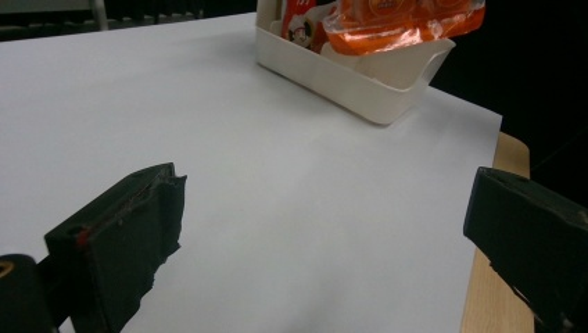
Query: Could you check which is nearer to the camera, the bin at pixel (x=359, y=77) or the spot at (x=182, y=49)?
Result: The bin at pixel (x=359, y=77) is nearer the lens.
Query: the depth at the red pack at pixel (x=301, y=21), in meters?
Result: Looks like 0.372 m.
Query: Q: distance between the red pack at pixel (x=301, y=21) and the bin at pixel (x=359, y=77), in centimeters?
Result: It comes to 11.0 cm.
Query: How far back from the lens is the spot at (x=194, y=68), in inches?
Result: I'd estimate 14.7 in.
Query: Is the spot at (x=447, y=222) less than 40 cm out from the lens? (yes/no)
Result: yes
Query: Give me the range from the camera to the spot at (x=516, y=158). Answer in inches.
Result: Roughly 16.2 in from the viewpoint.
